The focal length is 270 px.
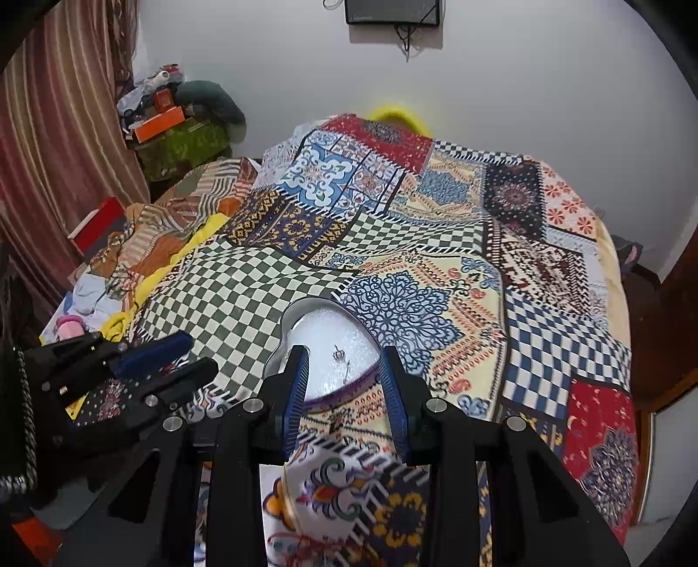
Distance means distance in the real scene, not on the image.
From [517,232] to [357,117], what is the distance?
0.468 m

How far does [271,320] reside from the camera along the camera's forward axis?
10.88 inches

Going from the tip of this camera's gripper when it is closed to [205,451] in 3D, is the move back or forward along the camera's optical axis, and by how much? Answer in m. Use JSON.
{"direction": "back", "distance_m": 0.068}

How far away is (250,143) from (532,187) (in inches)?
61.15

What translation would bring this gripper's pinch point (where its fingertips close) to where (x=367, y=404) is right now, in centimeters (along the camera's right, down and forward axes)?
(2.1, 5.8, 7.5)

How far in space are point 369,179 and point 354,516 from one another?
489mm

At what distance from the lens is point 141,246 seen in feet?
2.112

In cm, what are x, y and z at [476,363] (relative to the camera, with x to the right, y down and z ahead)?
(10.9, 6.0, 19.1)

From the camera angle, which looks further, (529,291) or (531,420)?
(529,291)

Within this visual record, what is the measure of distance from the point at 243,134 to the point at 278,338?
5.284 feet

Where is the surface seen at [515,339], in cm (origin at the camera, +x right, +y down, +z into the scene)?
(15.8, 4.6, 20.3)

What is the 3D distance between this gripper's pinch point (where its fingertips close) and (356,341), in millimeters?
91

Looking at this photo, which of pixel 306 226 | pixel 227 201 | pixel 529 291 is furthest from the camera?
pixel 227 201

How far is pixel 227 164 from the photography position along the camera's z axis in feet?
2.876

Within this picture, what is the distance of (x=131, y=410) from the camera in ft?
0.309

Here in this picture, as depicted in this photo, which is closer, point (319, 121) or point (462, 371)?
point (462, 371)

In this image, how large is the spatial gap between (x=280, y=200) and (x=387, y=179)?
20.8 cm

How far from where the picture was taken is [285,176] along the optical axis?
1.433 feet

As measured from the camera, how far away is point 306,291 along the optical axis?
0.293 meters

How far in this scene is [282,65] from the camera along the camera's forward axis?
1002 mm

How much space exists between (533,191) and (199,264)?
2.154 ft

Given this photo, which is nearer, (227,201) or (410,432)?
(410,432)

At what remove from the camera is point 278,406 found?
79 millimetres

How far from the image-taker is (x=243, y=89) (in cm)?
115.2

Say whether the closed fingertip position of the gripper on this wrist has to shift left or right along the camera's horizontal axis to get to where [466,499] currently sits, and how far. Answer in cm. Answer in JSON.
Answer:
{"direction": "right", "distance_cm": 2.7}

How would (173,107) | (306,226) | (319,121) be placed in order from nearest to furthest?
(306,226) → (319,121) → (173,107)

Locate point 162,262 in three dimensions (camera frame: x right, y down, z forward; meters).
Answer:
(-0.472, -0.068, 0.600)
